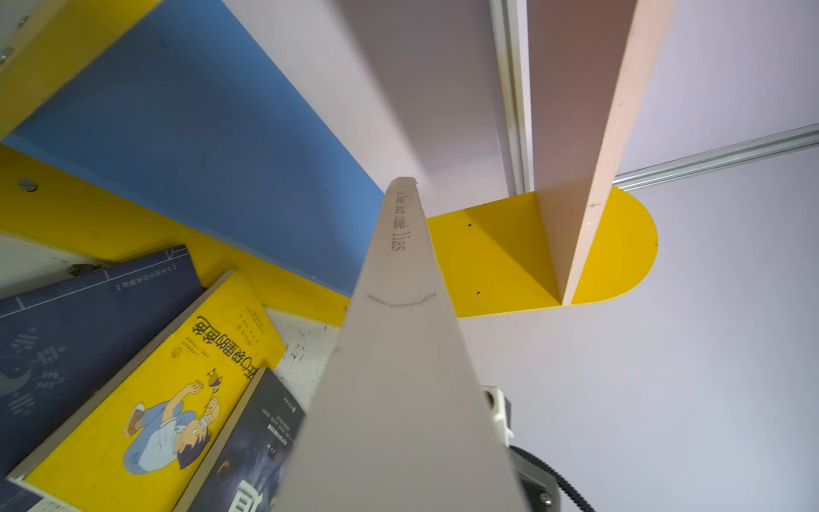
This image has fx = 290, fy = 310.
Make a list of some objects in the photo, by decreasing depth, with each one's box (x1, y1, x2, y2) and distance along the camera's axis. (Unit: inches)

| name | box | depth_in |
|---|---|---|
| dark blue book | [173, 369, 305, 512] | 12.9 |
| yellow book | [8, 271, 285, 512] | 9.6 |
| yellow and blue shelf | [0, 0, 657, 325] | 7.0 |

